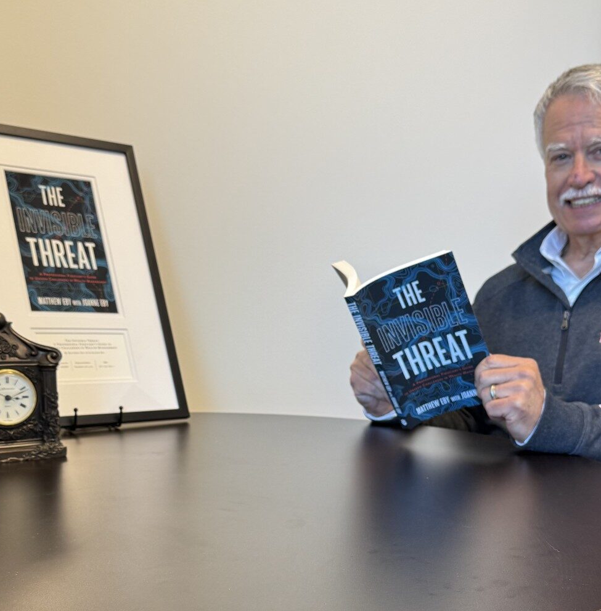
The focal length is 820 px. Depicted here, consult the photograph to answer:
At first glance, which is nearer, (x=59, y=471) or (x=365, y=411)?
(x=59, y=471)

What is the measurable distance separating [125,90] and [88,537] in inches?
48.8

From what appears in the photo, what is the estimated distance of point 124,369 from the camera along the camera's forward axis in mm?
1653

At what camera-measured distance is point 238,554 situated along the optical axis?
0.79 metres

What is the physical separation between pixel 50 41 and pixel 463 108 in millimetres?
1093

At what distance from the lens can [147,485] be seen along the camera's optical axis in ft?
3.52

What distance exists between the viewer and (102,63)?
1806mm

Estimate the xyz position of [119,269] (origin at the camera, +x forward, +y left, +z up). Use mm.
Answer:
(1706, 372, 75)

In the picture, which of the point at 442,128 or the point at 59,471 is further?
the point at 442,128

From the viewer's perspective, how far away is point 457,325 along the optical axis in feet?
4.47

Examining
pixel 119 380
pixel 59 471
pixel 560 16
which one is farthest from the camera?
pixel 560 16

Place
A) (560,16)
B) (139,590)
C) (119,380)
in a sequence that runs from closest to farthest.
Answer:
(139,590) → (119,380) → (560,16)

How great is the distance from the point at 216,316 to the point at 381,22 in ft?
2.86

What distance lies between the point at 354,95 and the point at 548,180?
56 cm

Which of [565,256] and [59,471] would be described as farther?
[565,256]

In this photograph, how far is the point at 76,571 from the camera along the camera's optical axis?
28.9 inches

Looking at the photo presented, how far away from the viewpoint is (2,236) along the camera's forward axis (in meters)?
1.55

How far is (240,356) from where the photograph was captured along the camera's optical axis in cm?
201

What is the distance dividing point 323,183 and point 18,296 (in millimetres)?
834

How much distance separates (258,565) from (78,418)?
883 millimetres

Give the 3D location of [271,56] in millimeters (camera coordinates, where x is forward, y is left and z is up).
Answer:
(1982, 70, 602)

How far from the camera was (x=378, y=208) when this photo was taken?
2135 mm

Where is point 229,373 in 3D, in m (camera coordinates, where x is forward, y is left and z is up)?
(2.00, 0.17, -0.16)
